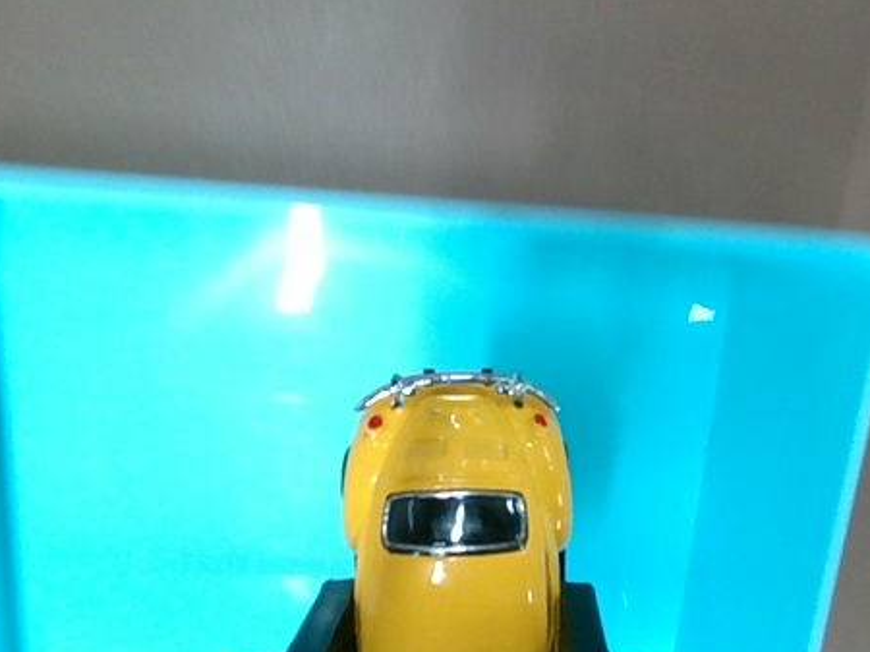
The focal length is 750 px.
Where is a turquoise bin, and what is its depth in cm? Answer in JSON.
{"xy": [126, 362], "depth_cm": 29.6}
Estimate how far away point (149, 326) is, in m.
0.29
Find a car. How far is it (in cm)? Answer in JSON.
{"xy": [457, 482], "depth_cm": 13.8}
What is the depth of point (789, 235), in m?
0.30
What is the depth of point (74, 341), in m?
0.29
